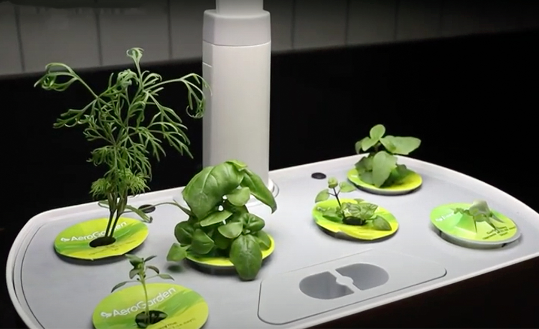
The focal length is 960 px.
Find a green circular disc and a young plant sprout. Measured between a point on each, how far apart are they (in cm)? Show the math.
Green circular disc: at (96, 229), depth ≈ 61.7 cm
Young plant sprout: at (126, 129), depth ≈ 56.9 cm
Offset in the image plane ≈ 6.8 cm
Depth offset = 61.7 − 56.9 = 4.8 cm
Straight-line distance = √(offset in the image plane² + depth offset²) = √(6.8² + 4.8²) = 8.3 cm
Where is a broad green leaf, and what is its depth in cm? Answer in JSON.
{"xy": [211, 188], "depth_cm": 57.4}
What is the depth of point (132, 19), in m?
0.730
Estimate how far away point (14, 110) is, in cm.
69.1
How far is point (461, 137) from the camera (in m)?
0.926
